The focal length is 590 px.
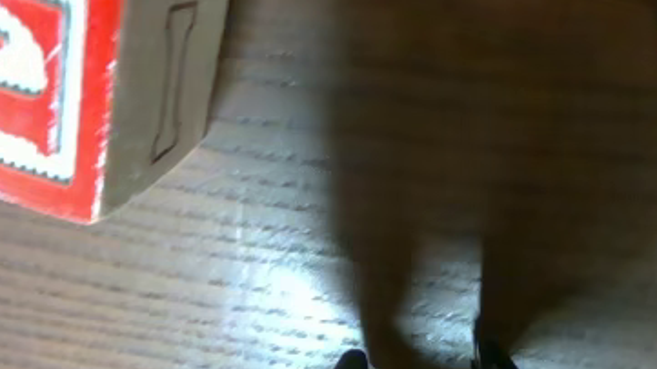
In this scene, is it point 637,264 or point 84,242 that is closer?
point 637,264

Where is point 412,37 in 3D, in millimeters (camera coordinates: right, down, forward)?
(12, -21, 83)

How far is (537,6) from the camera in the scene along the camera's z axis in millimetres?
78

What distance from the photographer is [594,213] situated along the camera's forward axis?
0.09 m

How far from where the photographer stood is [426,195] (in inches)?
3.58

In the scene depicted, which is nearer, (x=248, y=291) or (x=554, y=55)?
(x=554, y=55)

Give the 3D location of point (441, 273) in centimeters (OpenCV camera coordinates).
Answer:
(1.9, 1.5, 9.5)

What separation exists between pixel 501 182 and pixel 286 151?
34 millimetres

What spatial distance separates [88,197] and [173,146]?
0.68 inches

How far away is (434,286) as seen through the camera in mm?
96

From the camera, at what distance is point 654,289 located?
87mm

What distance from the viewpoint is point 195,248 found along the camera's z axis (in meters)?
0.10

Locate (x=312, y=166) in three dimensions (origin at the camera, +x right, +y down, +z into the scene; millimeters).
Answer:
(-2, -3, 94)

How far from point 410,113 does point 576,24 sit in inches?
1.04

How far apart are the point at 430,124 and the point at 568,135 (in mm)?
20

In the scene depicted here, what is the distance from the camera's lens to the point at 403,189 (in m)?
0.09

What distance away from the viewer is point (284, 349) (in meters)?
0.11

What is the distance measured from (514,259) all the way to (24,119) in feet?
0.23

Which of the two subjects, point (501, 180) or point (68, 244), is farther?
point (68, 244)

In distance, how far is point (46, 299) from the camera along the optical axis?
11.6 centimetres

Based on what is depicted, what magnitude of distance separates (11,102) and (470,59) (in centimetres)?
5.6
